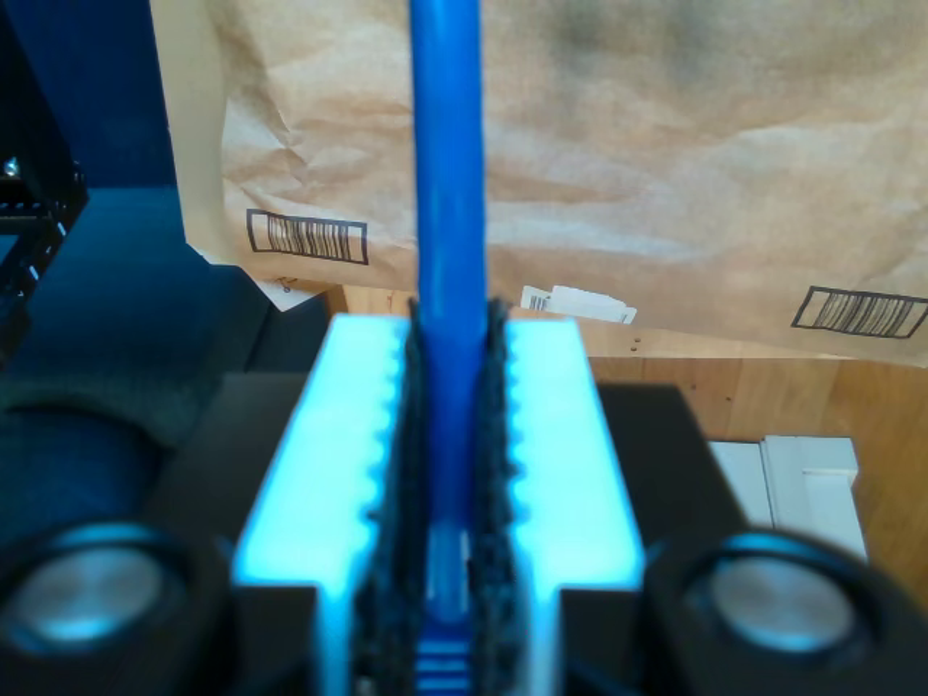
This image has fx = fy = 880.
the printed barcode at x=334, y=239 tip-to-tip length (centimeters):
7
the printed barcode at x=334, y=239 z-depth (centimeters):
56
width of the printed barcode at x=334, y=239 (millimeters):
25
